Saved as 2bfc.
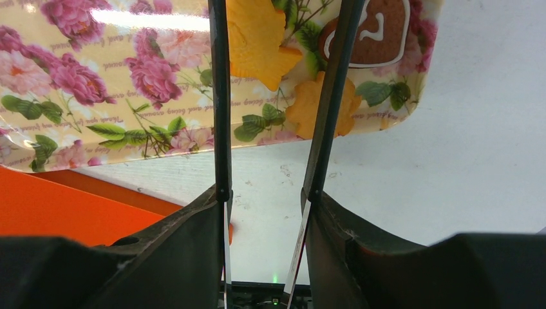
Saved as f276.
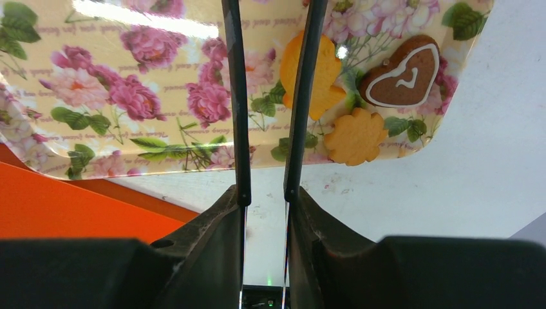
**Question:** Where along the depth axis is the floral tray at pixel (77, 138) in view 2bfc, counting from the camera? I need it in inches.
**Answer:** Approximately 8.0 inches.

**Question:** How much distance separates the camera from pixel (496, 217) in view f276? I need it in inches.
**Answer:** Depth: 12.2 inches.

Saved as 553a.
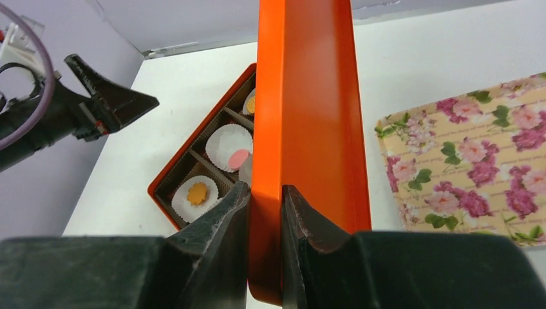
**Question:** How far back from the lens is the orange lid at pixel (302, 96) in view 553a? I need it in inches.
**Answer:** Maybe 6.7 inches.

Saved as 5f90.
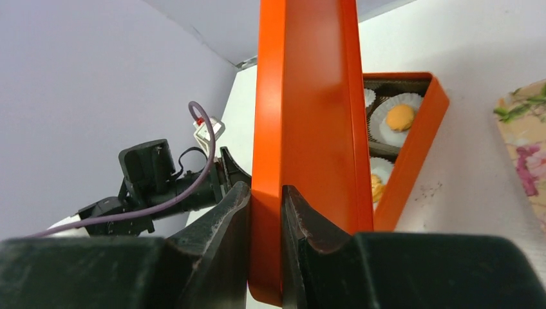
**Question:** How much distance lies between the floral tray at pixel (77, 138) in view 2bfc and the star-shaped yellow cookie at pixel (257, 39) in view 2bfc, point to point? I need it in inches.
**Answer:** Close to 6.2 inches.

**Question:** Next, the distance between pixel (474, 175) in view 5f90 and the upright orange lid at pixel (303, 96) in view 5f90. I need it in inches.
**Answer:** The distance is about 10.6 inches.

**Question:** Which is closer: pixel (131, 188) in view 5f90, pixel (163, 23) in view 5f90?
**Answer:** Pixel (131, 188) in view 5f90 is the nearer one.

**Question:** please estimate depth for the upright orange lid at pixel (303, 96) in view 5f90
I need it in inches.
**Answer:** Roughly 6.9 inches from the viewpoint.

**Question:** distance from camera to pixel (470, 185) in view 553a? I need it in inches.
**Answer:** It's 14.2 inches away.

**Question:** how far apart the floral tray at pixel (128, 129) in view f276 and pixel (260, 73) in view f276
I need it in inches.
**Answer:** Roughly 4.1 inches.

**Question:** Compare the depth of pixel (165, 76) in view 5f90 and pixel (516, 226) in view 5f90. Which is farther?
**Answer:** Pixel (165, 76) in view 5f90 sits farther back.

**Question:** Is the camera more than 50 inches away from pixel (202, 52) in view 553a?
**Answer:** Nope

